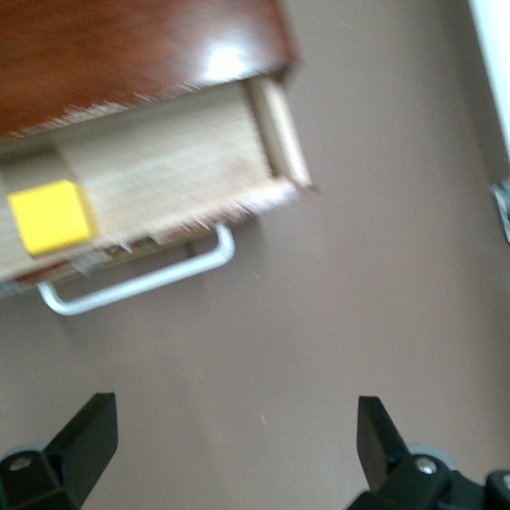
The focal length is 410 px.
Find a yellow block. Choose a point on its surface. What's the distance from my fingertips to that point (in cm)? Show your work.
Where the fingertips would meet: pixel (241, 406), depth ≈ 16.4 cm
Yellow block: pixel (51, 213), depth ≈ 32.3 cm
Ahead = object depth - fingertip depth = 32.3 - 16.4 = 15.9 cm
Right of the fingertips ≈ -16.1 cm
Down from the fingertips ≈ -9.4 cm
Distance = sqrt(ahead^2 + right^2 + down^2) = sqrt(15.9^2 + (-16.1)^2 + (-9.4)^2) = 24.5 cm
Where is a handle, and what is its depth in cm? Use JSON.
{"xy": [219, 255], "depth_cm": 37.1}
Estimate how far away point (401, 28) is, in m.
0.565
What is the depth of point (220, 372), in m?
0.530
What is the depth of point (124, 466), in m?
0.509
